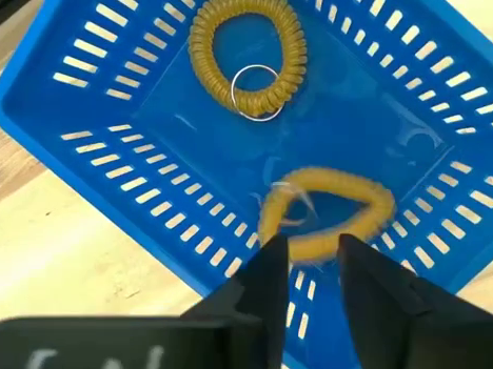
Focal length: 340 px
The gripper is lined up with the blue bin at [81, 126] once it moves 9 centimeters left and 3 centimeters up.
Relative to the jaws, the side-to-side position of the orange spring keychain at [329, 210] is 1 centimeter right.
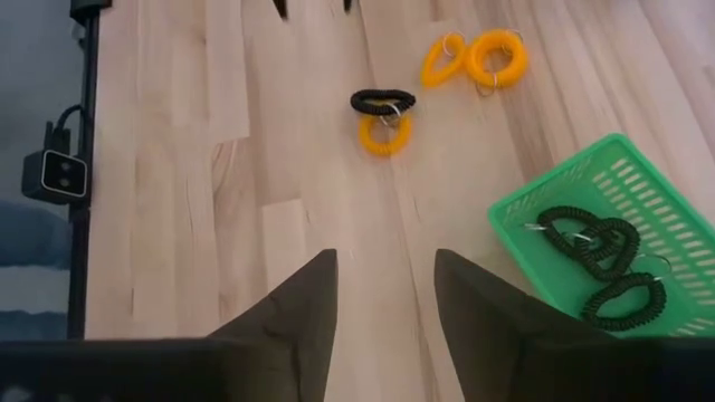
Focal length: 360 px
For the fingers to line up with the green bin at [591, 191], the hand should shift 19 centimeters right.
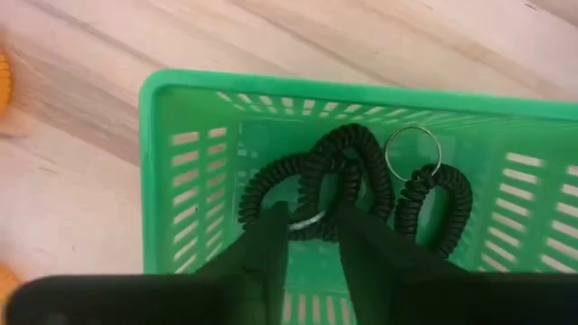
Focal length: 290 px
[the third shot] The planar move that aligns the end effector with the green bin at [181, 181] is 5 centimeters left and 1 centimeter up.
